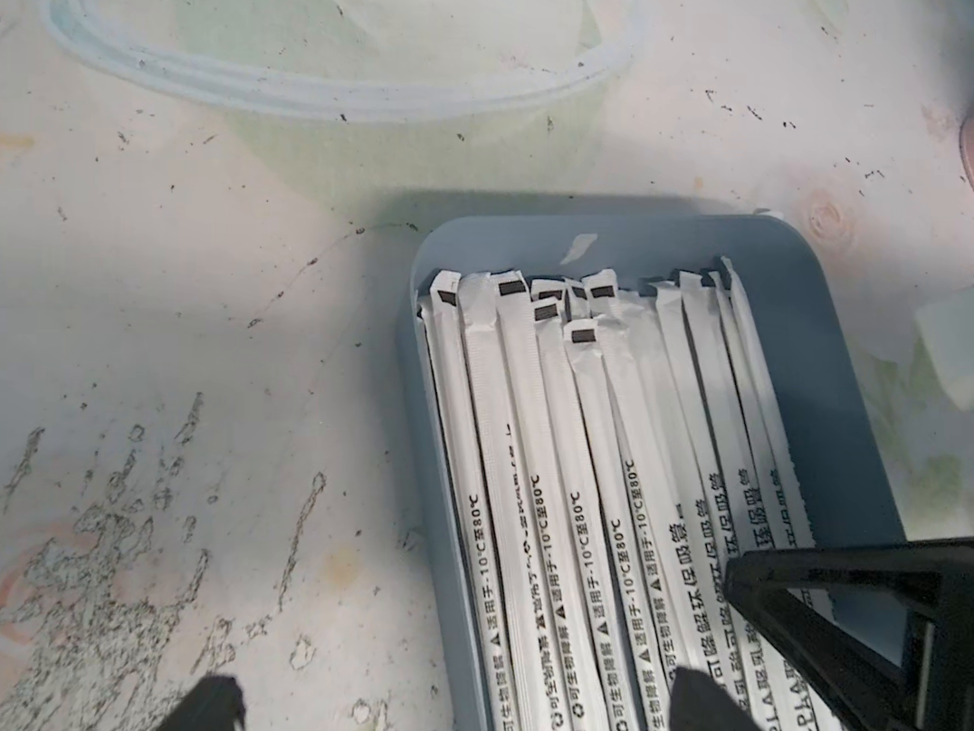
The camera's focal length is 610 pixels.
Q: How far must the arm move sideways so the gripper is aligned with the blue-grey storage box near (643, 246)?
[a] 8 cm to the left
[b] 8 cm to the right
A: [b]
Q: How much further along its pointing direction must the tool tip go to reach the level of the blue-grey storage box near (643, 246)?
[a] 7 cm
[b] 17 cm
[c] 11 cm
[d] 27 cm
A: [b]
